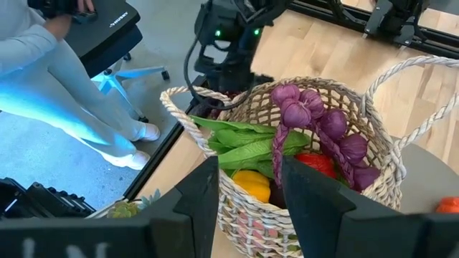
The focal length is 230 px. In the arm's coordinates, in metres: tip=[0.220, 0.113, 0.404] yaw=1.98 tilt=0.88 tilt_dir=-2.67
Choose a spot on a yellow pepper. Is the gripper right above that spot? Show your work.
Yellow pepper: pixel (249, 179)
Going straight down, the gripper lands at: (247, 225)
Offset right in the image ≈ 0.006 m
Offset up in the image ≈ 0.095 m
Image right, in the arm's axes = (cos(yaw), sin(yaw)) = (cos(1.98), sin(1.98)) = (-0.398, 0.917)
Image up, in the arm's axes = (-sin(yaw), cos(yaw)) = (-0.917, -0.398)
Move = offset right · image right + offset up · image up = 0.006 · (-0.398, 0.917) + 0.095 · (-0.917, -0.398) = (-0.090, -0.032) m
New position = tip + move = (0.220, 0.113) + (-0.090, -0.032) = (0.130, 0.081) m
Distance to move = √((-0.090)² + (-0.032)²) = 0.096 m
Lined up (within 0.02 m)? 0.096 ≥ 0.02, so no
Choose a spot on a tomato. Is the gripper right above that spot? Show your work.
Tomato: pixel (318, 161)
Going straight down, the gripper lands at: (247, 225)
Offset right in the image ≈ 0.143 m
Offset up in the image ≈ 0.129 m
Image right, in the arm's axes = (cos(yaw), sin(yaw)) = (cos(1.98), sin(1.98)) = (-0.398, 0.917)
Image up, in the arm's axes = (-sin(yaw), cos(yaw)) = (-0.917, -0.398)
Move = offset right · image right + offset up · image up = 0.143 · (-0.398, 0.917) + 0.129 · (-0.917, -0.398) = (-0.175, 0.080) m
New position = tip + move = (0.220, 0.113) + (-0.175, 0.080) = (0.045, 0.193) m
Distance to move = √((-0.175)² + 0.080²) = 0.192 m
Lined up (within 0.02 m)? 0.192 ≥ 0.02, so no
